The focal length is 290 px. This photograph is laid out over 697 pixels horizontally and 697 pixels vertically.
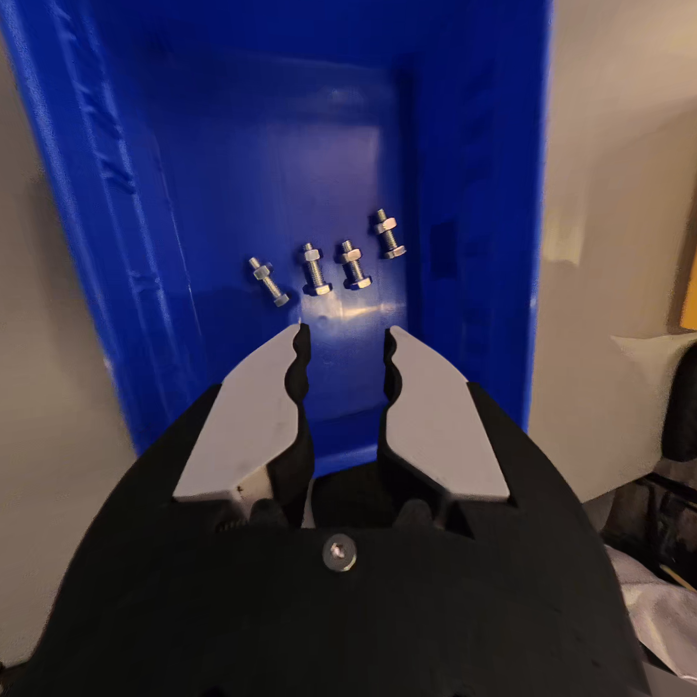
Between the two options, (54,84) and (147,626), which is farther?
(54,84)

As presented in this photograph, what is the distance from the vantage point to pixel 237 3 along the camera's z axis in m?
0.150

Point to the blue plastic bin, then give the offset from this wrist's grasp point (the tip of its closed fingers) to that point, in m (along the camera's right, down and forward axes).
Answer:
[124,264], offset (-0.097, -0.028, -0.017)

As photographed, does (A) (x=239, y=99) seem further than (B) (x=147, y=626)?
Yes

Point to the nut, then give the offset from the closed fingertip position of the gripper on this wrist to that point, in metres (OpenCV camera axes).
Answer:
(312, 255), offset (-0.025, -0.057, 0.063)

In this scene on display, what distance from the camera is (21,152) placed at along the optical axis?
0.167 meters

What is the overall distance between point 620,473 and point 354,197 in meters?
0.519

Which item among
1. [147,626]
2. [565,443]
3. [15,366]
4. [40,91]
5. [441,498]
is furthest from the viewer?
[565,443]

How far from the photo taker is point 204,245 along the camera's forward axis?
20.1 cm

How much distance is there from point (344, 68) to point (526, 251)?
178 millimetres

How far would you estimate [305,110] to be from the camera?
0.662ft

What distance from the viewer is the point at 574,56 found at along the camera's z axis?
0.254 metres

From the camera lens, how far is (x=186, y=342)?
0.607ft

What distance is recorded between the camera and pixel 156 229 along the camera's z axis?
0.164m

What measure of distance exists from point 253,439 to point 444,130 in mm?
232

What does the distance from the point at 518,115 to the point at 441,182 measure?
63mm

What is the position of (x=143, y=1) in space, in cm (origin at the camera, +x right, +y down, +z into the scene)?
(-10.0, -17.0, 14.3)

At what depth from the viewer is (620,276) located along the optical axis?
1.077ft

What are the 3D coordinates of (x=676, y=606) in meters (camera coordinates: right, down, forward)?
(0.395, 0.310, 0.352)
